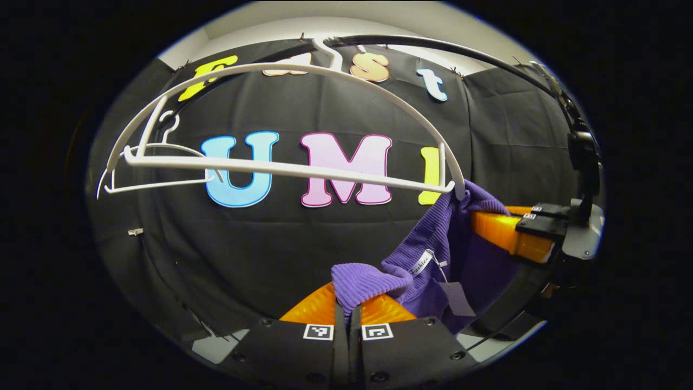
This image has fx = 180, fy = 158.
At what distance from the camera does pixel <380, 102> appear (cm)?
around 64.8 centimetres
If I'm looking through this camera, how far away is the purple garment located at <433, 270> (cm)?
around 15.1 centimetres
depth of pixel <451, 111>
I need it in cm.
around 71.7 centimetres
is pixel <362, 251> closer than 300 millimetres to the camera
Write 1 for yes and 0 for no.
0
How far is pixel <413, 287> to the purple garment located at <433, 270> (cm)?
around 3.0 centimetres
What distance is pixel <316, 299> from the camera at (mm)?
around 101 millimetres
